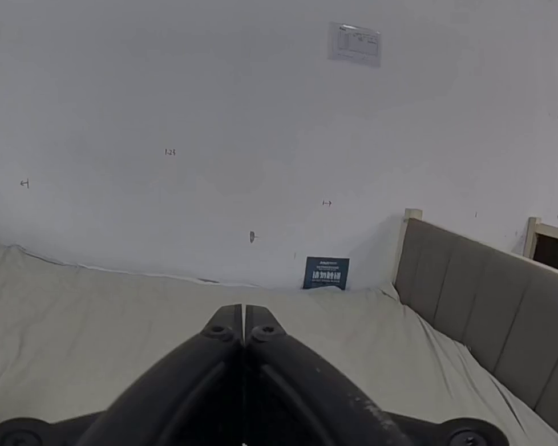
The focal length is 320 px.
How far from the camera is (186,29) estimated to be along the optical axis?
3.432 feet

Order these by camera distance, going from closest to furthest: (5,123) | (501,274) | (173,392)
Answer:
1. (173,392)
2. (501,274)
3. (5,123)

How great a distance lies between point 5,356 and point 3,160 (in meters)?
1.002

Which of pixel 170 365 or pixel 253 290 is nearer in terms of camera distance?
pixel 170 365

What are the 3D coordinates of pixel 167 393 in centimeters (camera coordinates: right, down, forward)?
(-2.4, 4.0, 6.6)

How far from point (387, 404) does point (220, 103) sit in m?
1.072

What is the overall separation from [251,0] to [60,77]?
2.764ft

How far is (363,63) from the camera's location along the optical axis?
1161 millimetres

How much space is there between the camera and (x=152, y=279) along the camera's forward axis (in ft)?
3.651

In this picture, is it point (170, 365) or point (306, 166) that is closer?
point (170, 365)

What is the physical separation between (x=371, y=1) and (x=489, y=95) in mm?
715

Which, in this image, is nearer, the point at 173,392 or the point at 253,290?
the point at 173,392

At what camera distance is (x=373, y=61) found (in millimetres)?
1164

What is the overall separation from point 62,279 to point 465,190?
1.645 metres

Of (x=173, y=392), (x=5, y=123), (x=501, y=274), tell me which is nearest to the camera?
(x=173, y=392)

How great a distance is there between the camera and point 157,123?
1109 millimetres

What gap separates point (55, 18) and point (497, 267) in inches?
70.36

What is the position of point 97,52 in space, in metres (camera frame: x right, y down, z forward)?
(-0.717, -0.655, 1.015)

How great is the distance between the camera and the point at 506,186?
1359 millimetres

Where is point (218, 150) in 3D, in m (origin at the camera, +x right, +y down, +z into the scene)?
(-0.222, -0.264, 1.159)

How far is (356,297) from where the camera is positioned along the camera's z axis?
1.177 meters

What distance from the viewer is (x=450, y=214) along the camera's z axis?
1337 mm

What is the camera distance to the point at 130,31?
1.016 meters
